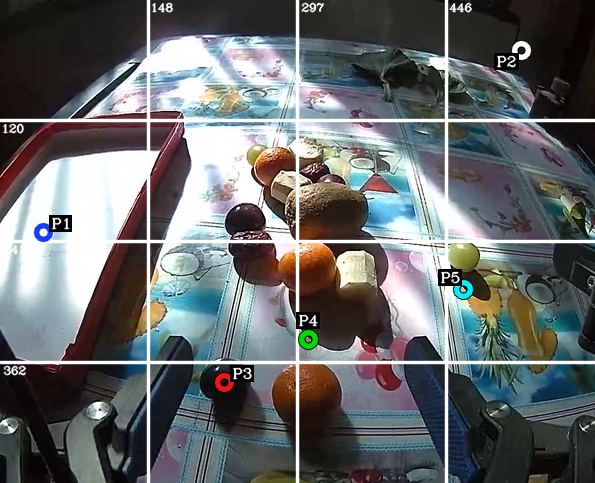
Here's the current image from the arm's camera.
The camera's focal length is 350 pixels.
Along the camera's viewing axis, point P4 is 209 mm out.
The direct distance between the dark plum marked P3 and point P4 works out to 62 mm.
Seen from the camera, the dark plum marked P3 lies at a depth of 169 mm.
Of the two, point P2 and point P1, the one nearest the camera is point P1.
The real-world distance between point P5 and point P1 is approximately 363 mm.
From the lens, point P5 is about 238 mm away.
